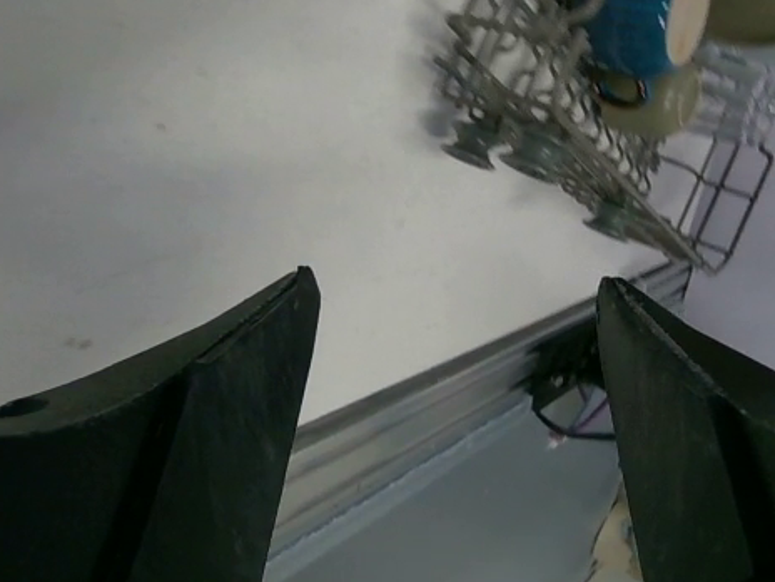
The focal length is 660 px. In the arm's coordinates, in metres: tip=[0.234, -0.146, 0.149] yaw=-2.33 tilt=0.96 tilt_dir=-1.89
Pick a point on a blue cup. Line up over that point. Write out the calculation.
Blue cup: at (645, 32)
Going straight down, the gripper lands at: (141, 130)
Offset right in the image ≈ 0.258 m
Offset up in the image ≈ -0.009 m (measured parallel to the ground, though from here the point appears above the landing spot)
Image right, in the arm's axes = (cos(yaw), sin(yaw)) = (cos(-2.33), sin(-2.33)) = (-0.688, -0.725)
Image up, in the arm's axes = (-sin(yaw), cos(yaw)) = (0.725, -0.688)
Move = offset right × image right + offset up × image up = 0.258 × (-0.688, -0.725) + (-0.009) × (0.725, -0.688) = (-0.184, -0.181) m
Goal = tip + move = (0.234, -0.146) + (-0.184, -0.181) = (0.050, -0.327) m
Distance to move = √((-0.184)² + (-0.181)²) = 0.258 m
Lined up before moving (within 0.02 m)? 0.258 ≥ 0.02, so no
